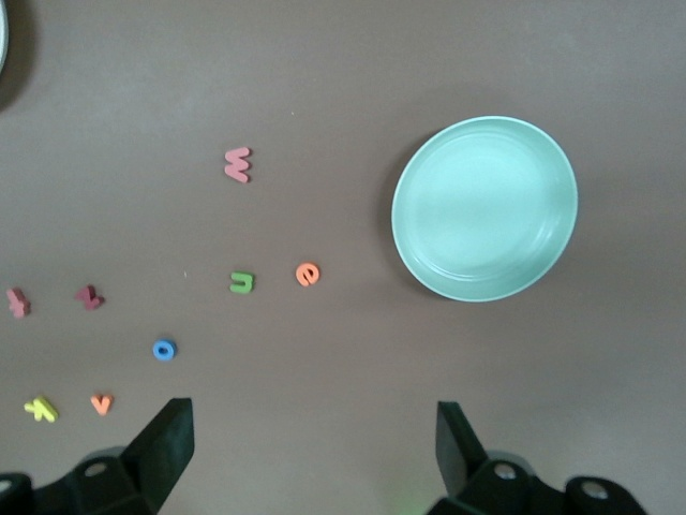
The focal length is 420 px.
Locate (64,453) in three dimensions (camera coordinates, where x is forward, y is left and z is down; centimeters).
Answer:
(54.1, 37.0, 25.5)

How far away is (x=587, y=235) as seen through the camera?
1.561ft

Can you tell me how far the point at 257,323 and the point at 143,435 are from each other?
0.38 meters

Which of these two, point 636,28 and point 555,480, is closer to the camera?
point 636,28

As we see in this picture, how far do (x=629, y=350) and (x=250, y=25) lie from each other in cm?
58.3

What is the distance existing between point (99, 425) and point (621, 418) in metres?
0.69

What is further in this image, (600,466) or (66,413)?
(600,466)

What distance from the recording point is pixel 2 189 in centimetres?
44.0

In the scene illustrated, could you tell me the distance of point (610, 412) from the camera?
55.1cm

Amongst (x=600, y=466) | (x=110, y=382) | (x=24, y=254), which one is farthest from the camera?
(x=600, y=466)

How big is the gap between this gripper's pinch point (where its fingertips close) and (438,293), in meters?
0.32

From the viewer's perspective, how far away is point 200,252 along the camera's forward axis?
467mm

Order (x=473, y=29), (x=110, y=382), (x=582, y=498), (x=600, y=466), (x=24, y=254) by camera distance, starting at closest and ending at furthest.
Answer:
1. (x=582, y=498)
2. (x=473, y=29)
3. (x=24, y=254)
4. (x=110, y=382)
5. (x=600, y=466)

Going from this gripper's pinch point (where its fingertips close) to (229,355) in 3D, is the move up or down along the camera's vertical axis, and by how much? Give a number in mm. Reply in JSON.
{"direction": "down", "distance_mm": 58}

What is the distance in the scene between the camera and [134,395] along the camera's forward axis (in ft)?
1.70

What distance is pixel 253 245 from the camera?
0.47 meters

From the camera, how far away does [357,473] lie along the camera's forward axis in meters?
0.57

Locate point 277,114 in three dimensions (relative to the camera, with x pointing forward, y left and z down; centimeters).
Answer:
(42.7, 7.1, -14.9)

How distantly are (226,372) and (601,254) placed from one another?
47.3 centimetres

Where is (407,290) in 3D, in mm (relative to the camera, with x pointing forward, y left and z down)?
(489, -73, 36)

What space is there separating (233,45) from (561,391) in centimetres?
56.5

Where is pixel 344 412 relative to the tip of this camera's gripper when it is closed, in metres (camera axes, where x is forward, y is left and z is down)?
(0.375, -0.009, 0.140)

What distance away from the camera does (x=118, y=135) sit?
428 millimetres

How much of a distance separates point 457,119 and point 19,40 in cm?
44.0

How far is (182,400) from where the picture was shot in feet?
0.47

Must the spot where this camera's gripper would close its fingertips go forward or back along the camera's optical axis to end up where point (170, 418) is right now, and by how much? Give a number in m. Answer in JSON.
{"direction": "back", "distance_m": 0.033}

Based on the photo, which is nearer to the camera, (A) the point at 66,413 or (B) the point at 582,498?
(B) the point at 582,498
